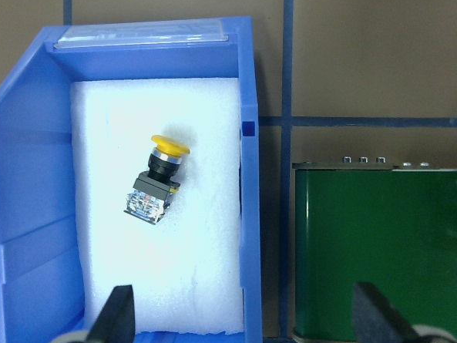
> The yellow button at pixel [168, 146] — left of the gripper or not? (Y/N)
Y
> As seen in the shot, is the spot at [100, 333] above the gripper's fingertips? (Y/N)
N.
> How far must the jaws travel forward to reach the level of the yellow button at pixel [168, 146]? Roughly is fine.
Ignoring sideways offset, the yellow button at pixel [168, 146] is ahead of the fingertips along the approach axis by 17 cm.
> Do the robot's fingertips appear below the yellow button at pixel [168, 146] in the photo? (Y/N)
Y.
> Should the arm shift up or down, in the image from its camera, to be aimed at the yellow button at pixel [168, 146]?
As shown by the wrist cam, the gripper reaches the yellow button at pixel [168, 146] in aim by moving up.
